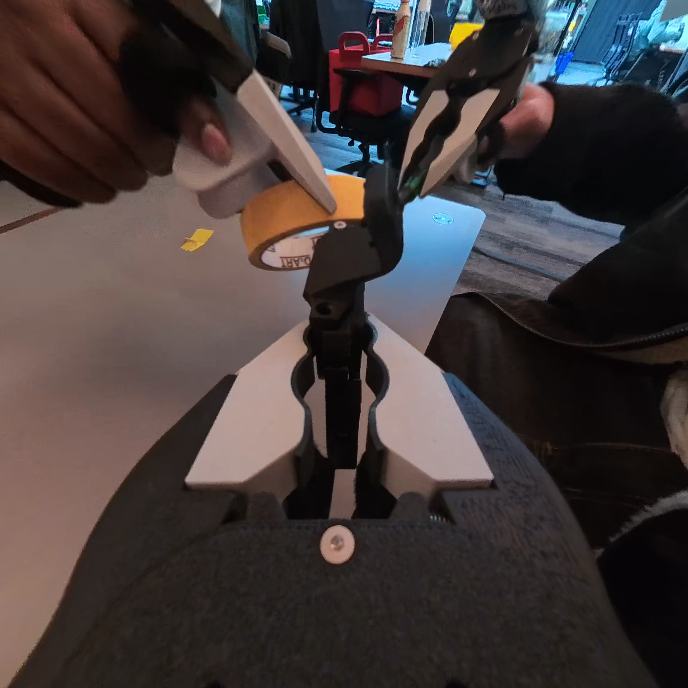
What is the distance between the camera and pixel x=211, y=272?
Approximately 371mm.
I need to know: is pixel x=339, y=218 over 70mm from the camera?
Yes.
How far off is pixel x=14, y=413 from whoever took this picture?
Approximately 238mm.
